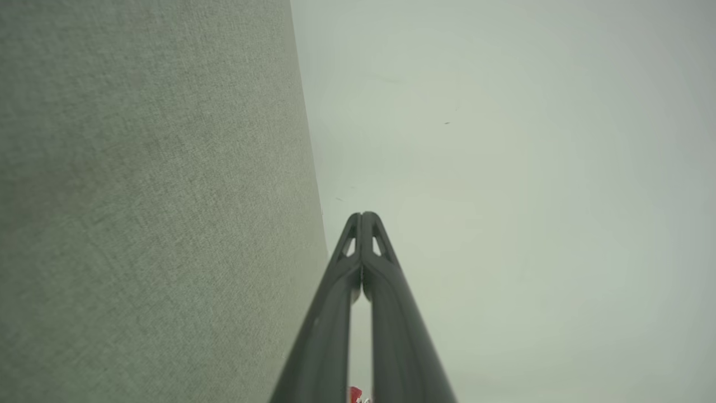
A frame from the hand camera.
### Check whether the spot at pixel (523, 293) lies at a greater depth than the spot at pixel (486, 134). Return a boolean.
True

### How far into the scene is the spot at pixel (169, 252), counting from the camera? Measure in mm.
165 mm.

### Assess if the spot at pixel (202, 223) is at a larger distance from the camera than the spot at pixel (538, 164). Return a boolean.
False

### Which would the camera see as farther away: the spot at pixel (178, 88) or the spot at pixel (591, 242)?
The spot at pixel (591, 242).

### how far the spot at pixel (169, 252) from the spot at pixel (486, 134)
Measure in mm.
506 mm.

